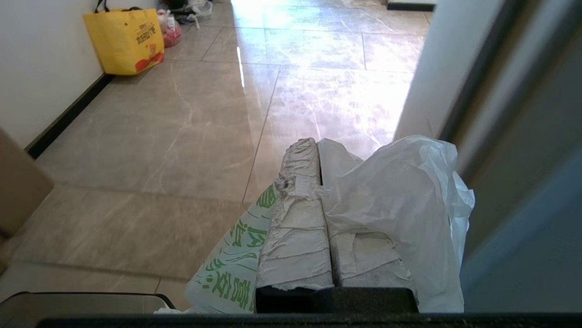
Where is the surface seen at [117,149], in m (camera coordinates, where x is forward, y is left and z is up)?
(1.058, 0.626, 0.057)

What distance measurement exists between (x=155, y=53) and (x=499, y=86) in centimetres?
148.5

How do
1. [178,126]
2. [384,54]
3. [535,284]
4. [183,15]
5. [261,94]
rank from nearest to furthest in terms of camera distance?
[535,284]
[178,126]
[261,94]
[384,54]
[183,15]

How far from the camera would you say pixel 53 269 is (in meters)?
0.76

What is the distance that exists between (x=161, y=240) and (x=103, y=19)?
3.191 ft

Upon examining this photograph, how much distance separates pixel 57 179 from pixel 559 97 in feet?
4.07

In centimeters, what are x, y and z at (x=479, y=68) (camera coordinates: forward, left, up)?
(32.2, -20.8, 10.7)

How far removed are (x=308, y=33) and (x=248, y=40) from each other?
1.156 ft

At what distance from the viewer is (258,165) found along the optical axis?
100.2 cm

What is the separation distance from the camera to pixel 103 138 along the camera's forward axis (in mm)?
1101

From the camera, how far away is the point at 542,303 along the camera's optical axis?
1.337 feet

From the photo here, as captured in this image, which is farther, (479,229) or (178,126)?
(178,126)

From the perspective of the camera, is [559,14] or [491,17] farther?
[491,17]

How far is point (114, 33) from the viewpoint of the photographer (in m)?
1.22

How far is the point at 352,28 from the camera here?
174.0cm

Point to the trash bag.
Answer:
[399, 204]

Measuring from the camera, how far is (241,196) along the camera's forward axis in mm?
914

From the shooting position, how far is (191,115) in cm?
118.8
